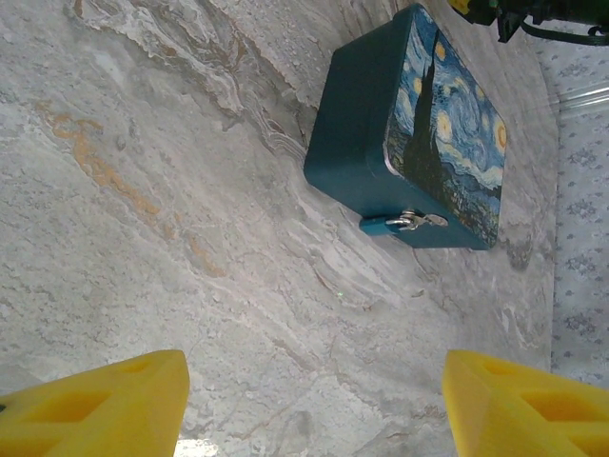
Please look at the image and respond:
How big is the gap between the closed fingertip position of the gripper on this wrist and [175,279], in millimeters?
136

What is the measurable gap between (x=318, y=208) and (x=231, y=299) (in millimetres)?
97

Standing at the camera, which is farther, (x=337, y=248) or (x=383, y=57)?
(x=337, y=248)

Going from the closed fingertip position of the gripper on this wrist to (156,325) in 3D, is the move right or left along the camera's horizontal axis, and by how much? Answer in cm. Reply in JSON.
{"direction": "left", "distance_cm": 8.2}

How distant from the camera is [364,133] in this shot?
235 millimetres

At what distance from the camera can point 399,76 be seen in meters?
0.234

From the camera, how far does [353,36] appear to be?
322 millimetres

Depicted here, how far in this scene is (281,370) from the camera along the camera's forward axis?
0.252 m

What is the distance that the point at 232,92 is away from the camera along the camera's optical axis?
236mm

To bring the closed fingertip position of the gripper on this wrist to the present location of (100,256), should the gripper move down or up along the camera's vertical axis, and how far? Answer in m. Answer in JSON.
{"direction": "up", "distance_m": 0.022}

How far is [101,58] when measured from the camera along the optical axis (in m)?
0.184

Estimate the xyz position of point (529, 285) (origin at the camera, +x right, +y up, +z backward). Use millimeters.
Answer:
(360, -92, -605)

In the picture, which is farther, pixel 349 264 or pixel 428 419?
pixel 428 419

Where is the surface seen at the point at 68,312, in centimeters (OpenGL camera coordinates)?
(-11.1, -3.9, -17.0)

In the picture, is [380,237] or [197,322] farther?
[380,237]

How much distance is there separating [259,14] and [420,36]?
0.363 ft

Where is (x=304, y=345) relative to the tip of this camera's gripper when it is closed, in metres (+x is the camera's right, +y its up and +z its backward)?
(-0.004, -0.048, -0.175)

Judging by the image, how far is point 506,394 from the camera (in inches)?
2.62

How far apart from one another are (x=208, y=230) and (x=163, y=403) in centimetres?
14.8

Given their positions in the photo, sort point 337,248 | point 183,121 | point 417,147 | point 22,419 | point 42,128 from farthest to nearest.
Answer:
point 337,248 > point 417,147 > point 183,121 > point 42,128 > point 22,419

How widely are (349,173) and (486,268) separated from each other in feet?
1.088

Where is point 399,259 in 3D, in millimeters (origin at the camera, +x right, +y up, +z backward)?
(85, -29, -353)

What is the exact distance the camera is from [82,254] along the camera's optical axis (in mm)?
175

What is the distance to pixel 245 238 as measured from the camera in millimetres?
238

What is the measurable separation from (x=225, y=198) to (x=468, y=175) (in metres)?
0.190

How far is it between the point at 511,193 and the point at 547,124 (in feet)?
0.866

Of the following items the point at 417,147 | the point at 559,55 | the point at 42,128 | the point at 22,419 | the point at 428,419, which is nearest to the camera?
the point at 22,419
